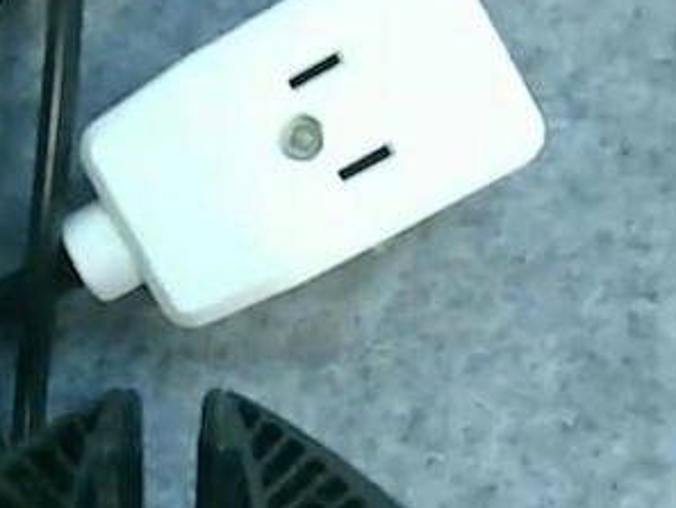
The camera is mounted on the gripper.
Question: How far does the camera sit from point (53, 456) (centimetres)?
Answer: Roughly 10.6 centimetres.

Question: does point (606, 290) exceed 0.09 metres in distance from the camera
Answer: Yep.

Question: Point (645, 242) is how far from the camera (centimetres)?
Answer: Roughly 14.4 centimetres.

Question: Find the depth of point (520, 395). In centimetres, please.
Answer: Roughly 14.1 centimetres.

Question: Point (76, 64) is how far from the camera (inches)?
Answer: Roughly 4.7 inches.

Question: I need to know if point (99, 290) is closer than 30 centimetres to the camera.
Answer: Yep.

